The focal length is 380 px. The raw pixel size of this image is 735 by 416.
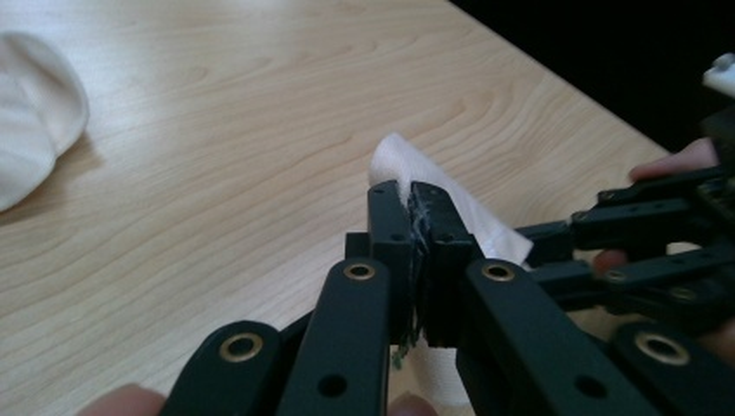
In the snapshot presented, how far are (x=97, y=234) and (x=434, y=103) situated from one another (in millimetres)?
251

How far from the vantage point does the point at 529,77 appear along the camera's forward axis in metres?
0.428

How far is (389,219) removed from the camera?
3.50 inches

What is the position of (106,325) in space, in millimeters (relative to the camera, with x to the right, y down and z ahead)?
(-93, 42, 133)

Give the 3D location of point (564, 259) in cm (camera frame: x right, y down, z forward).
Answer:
(10.1, 2.6, 19.2)

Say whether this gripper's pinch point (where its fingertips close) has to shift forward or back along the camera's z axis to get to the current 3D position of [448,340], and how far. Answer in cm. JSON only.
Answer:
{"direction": "back", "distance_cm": 2.9}

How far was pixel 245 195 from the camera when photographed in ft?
0.623

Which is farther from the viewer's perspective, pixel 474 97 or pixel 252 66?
pixel 474 97

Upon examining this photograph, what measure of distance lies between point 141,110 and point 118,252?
0.092m

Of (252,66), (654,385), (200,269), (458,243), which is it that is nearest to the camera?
(654,385)

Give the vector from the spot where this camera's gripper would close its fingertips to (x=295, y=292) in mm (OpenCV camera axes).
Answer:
(-41, 29, 51)

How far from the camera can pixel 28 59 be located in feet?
0.585

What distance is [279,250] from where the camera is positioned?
17.6cm

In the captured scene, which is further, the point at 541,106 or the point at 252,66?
the point at 541,106

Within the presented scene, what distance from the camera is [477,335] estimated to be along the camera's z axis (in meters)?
0.073

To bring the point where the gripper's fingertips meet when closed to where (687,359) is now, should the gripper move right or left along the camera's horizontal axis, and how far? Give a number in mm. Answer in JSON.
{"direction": "right", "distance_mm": 36}

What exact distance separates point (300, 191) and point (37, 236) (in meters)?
0.111

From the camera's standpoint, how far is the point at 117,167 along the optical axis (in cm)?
17.6

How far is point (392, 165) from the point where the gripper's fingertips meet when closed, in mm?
23

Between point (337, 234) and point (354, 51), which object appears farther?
point (354, 51)

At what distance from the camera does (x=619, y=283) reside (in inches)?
5.78

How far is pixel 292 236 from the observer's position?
0.183 m

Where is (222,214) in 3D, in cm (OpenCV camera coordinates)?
(-6.9, 0.3, 17.8)

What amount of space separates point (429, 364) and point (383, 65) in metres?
0.260

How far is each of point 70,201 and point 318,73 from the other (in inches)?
7.27

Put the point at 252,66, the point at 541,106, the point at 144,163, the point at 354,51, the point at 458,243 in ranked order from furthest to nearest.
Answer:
the point at 541,106 → the point at 354,51 → the point at 252,66 → the point at 144,163 → the point at 458,243

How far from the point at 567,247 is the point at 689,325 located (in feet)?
0.190
